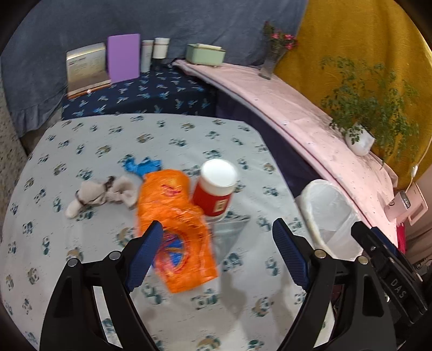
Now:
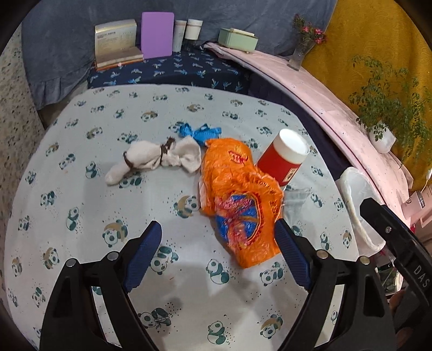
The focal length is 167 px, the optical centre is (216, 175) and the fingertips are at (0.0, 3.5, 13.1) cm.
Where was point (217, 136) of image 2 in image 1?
[157, 169]
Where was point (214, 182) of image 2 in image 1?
[142, 218]
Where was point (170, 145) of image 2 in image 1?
[111, 183]
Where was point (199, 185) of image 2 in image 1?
[135, 218]
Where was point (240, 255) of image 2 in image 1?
[169, 282]
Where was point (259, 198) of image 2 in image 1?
[181, 232]
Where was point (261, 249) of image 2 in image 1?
[189, 277]
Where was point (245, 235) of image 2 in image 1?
[171, 264]
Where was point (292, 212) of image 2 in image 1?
[224, 243]
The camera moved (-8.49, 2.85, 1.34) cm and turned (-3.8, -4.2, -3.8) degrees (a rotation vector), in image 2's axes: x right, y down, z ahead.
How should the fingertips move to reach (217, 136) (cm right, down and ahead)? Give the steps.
In image 1: (157, 169)
Lens distortion: too large to triangulate
Depth ≈ 27.4 cm
Right of the camera = (x - centre x) * depth / focal length = (217 - 216) * 27.4 / 167 = 0.2 cm
Down from the camera = (y - centre y) * depth / focal length = (136 - 175) * 27.4 / 167 = -6.4 cm
Offset = (right, down, depth) - fingertips = (0.2, -6.4, 27.4) - (0.0, 3.5, 13.1) = (0.2, -9.9, 14.3) cm
If I closed now, would that point be between the fingertips? no
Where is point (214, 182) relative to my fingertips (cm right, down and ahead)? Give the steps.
In image 1: (142, 218)
Lens distortion: too large to triangulate
Depth ≈ 20.1 cm
Right of the camera = (x - centre x) * depth / focal length = (214 - 216) * 20.1 / 167 = -0.2 cm
Down from the camera = (y - centre y) * depth / focal length = (182 - 175) * 20.1 / 167 = 0.8 cm
Offset = (right, down, depth) - fingertips = (-0.2, 0.8, 20.1) - (0.0, 3.5, 13.1) = (-0.2, -2.7, 7.0) cm
If I closed now, would that point be between the fingertips? no
